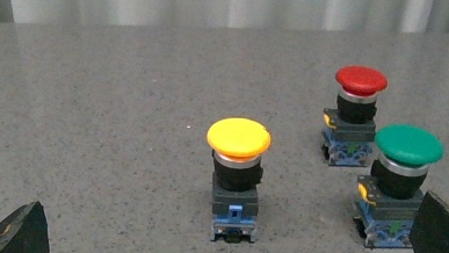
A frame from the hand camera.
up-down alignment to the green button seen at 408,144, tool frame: 8.5cm down
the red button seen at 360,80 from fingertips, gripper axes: 12.5cm right, 8.4cm down, 23.5cm forward
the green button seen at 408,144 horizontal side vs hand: right
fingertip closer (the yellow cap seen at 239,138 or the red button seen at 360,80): the yellow cap
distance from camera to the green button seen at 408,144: 27.5cm
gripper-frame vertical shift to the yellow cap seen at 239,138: 8.4cm down
